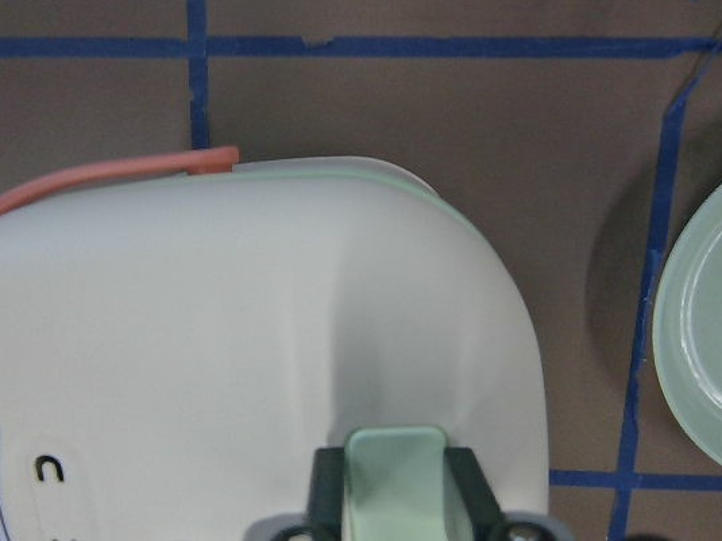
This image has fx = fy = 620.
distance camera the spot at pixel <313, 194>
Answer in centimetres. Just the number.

16.9

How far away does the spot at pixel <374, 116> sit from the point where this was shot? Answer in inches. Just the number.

12.8

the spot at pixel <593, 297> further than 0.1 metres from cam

yes

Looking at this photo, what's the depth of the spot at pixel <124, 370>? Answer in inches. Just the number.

7.0

